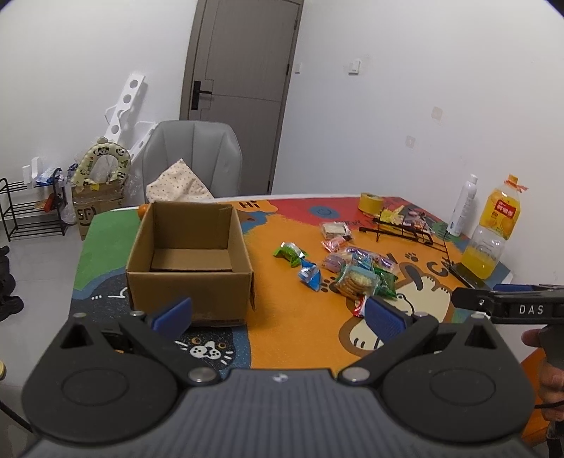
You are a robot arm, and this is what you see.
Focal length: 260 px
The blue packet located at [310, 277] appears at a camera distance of 18 inches.
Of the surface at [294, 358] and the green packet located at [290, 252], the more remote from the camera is the green packet located at [290, 252].
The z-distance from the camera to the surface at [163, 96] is 65 inches.
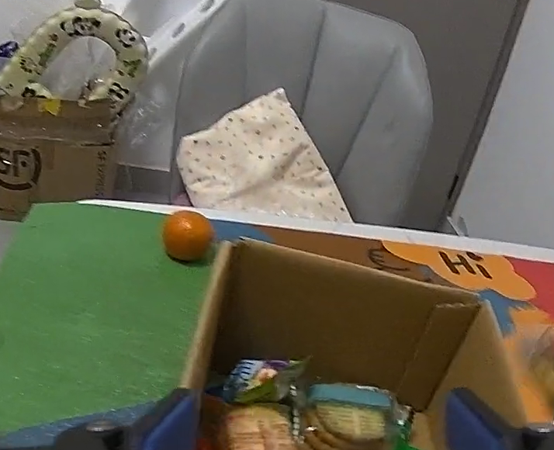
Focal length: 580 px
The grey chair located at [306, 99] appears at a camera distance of 44 inches.
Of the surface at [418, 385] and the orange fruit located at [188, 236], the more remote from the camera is the orange fruit located at [188, 236].
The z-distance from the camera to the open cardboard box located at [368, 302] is 13 inches.
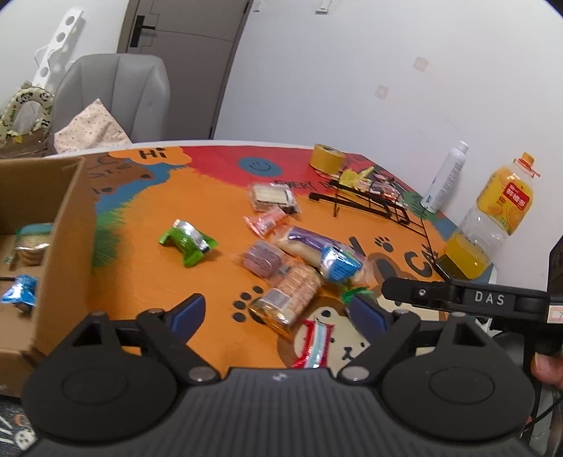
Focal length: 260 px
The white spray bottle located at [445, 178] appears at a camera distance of 25 inches.
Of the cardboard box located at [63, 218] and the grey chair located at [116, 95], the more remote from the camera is the grey chair.
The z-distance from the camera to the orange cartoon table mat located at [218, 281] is 11 inches.
